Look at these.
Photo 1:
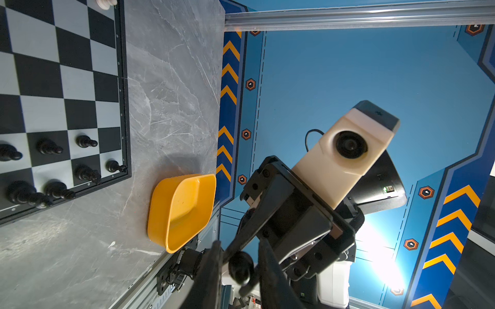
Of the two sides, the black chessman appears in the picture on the left.
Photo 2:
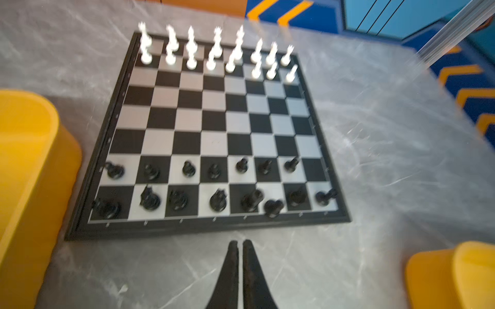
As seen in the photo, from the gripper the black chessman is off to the left.
